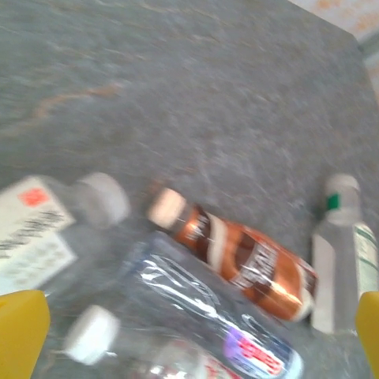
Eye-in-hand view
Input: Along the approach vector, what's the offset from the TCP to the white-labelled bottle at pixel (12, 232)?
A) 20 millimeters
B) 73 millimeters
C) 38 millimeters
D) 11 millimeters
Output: B
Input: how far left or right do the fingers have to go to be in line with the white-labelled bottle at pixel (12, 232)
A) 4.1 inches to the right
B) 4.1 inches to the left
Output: B
